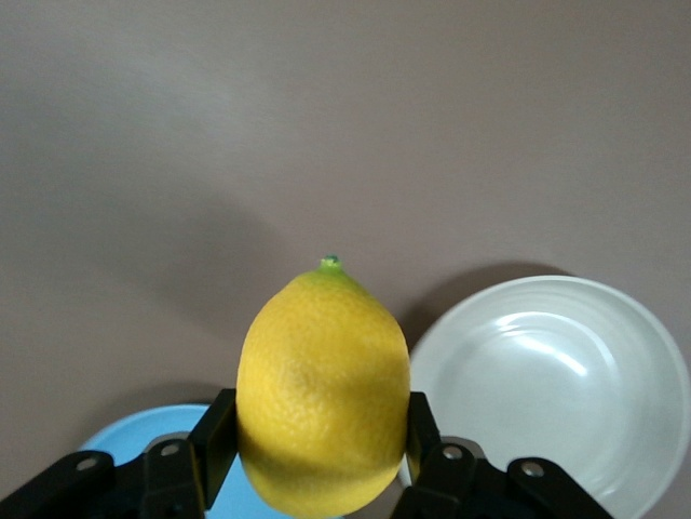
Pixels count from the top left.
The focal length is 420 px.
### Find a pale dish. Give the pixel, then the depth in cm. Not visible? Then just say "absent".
550,388, 29.3 cm

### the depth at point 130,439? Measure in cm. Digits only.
29.0

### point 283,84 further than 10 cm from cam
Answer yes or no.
Yes

